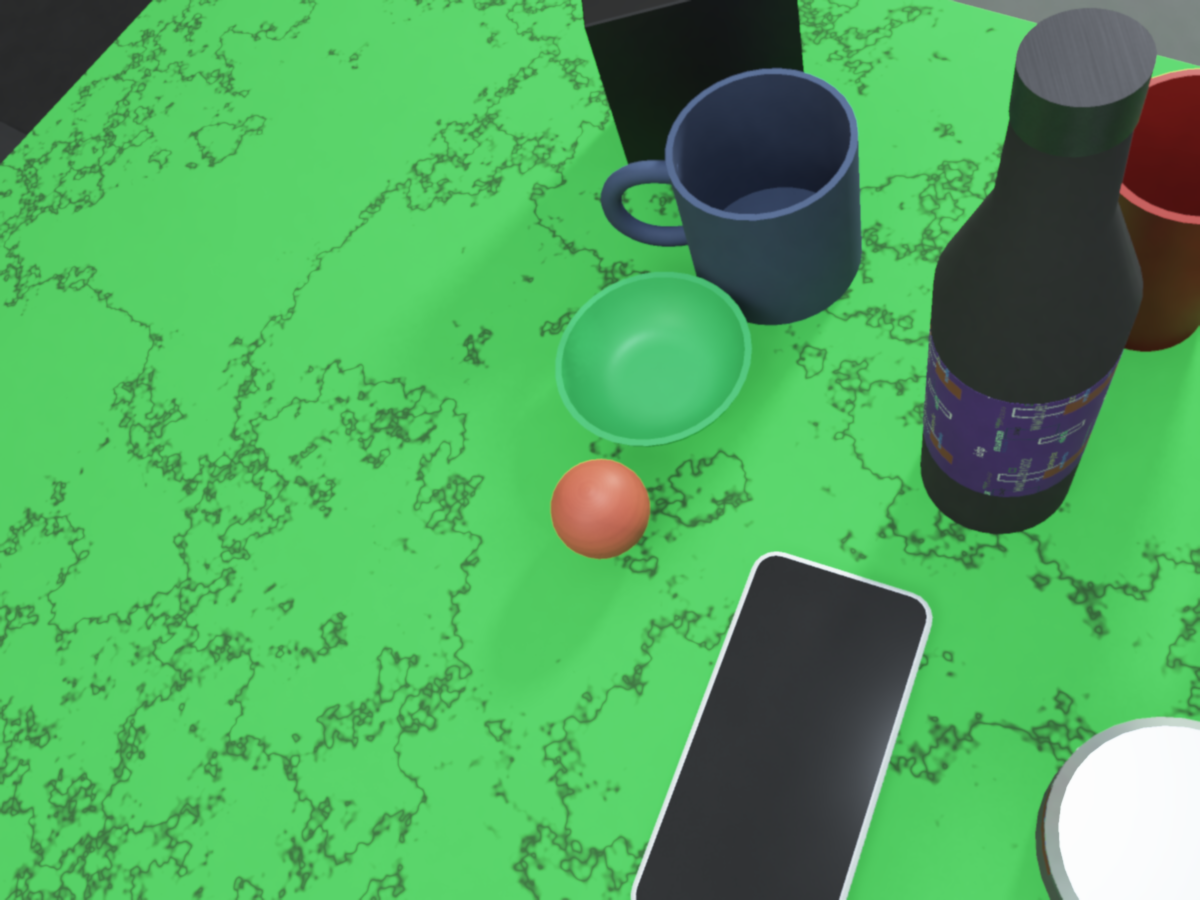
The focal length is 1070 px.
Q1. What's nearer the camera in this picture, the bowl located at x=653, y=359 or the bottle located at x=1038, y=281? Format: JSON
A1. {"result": "bottle"}

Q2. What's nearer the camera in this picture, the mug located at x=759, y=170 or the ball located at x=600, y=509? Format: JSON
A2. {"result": "ball"}

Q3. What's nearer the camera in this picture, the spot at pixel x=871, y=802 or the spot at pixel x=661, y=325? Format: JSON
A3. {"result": "spot at pixel x=871, y=802"}

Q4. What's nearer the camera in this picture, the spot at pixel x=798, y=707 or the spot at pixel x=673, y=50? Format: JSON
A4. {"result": "spot at pixel x=798, y=707"}

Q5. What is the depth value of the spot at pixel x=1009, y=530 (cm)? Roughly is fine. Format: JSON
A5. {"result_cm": 43}

